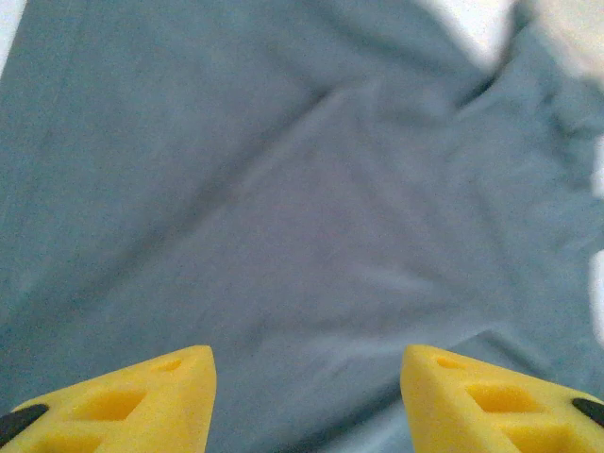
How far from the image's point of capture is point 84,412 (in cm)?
6.4

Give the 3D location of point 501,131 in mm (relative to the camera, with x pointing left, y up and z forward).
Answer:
(-208, 99, 386)

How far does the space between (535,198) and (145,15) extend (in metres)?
0.41

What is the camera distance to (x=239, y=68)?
228 mm

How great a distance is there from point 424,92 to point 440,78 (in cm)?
3.0

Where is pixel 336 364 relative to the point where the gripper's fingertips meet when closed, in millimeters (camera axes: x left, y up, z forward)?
(-21, -57, 153)

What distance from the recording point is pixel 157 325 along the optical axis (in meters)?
0.19

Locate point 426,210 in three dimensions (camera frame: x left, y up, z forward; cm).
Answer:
(-10.3, 1.3, 30.9)

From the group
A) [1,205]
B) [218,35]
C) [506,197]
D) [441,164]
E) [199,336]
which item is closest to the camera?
[1,205]

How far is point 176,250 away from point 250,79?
0.12 metres

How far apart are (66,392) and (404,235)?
25.7 centimetres

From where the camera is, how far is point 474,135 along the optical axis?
0.36 meters

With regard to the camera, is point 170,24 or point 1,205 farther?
point 170,24

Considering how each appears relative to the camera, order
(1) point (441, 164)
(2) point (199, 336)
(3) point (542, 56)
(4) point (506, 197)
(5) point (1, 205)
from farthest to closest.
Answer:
(3) point (542, 56), (4) point (506, 197), (1) point (441, 164), (2) point (199, 336), (5) point (1, 205)

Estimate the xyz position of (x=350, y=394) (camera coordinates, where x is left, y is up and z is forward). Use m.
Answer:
(-0.033, -0.114, 0.250)

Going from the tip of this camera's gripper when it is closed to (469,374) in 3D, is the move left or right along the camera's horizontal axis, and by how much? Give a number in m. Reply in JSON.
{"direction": "right", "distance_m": 0.032}

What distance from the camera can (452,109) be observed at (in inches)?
13.48

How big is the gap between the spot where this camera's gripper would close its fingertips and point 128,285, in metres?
0.13

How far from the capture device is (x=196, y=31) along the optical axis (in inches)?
8.49

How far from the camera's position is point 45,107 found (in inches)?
6.77

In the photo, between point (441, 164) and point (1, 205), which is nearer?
point (1, 205)

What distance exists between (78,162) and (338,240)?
0.16 meters

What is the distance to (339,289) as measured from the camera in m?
0.25

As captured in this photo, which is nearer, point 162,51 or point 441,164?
point 162,51

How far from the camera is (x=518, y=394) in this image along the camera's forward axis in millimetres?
69

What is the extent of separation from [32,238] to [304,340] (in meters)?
0.16

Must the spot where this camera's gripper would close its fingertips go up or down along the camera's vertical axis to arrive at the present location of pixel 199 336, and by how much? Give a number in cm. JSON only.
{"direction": "down", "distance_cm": 2.5}
